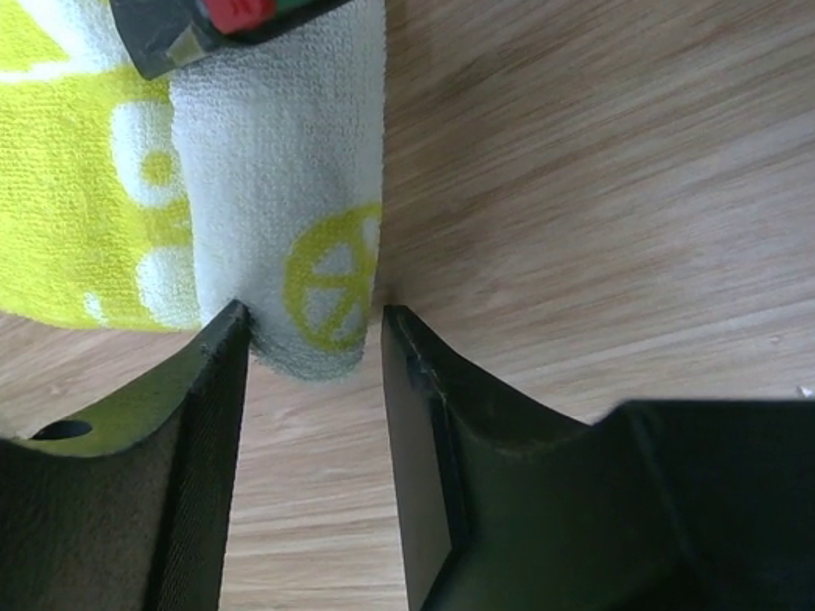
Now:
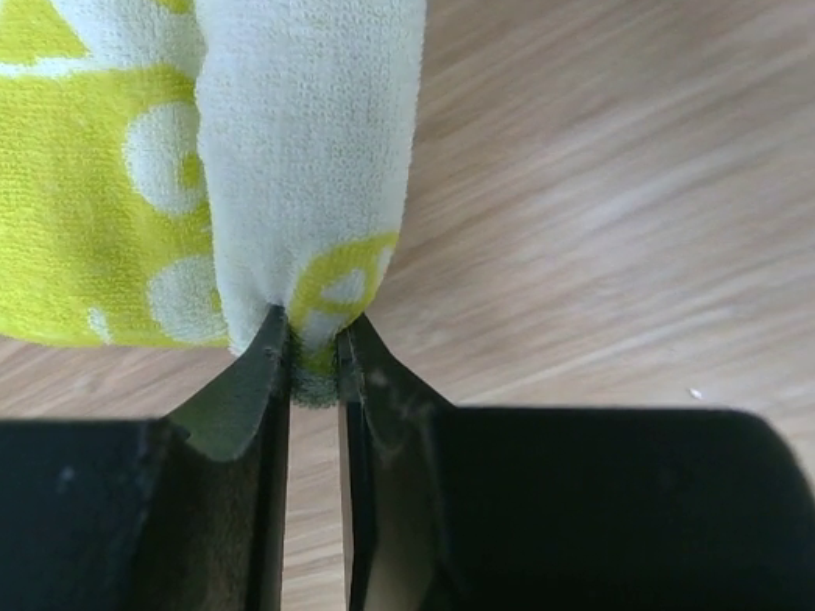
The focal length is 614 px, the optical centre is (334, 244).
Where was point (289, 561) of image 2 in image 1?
[329, 519]
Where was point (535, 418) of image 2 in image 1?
on the gripper
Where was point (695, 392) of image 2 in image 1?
[805, 390]
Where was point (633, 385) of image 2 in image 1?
[726, 375]
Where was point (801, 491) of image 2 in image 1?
on the gripper
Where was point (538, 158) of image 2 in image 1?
[631, 96]
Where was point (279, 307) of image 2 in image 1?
moved
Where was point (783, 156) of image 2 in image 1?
out of view
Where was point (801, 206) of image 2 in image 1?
out of view
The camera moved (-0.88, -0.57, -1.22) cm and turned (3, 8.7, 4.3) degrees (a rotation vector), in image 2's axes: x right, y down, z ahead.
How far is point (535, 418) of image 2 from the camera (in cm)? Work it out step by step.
Same point in image 1: it moves with the camera, so can't triangulate
Depth by eye ≈ 3.4 cm
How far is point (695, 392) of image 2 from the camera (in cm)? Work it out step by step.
Same point in image 1: (805, 390)
Lens distortion: small
Corrected for the turn = (805, 390) rotated by (-3, -8.7, -4.3) degrees = (685, 379)
Parallax in y = 379 - 392 = -13 px
Pixels from centre = 379 - 244 = 135 px
Depth = (focal length * move down - pixels from centre * move ahead) / parallax = (614 * (-0.57) - 135 * (-1.22)) / (-13) = (-349.98 - (-164.7)) / (-13) = -185.28 / (-13) = 14.3 cm
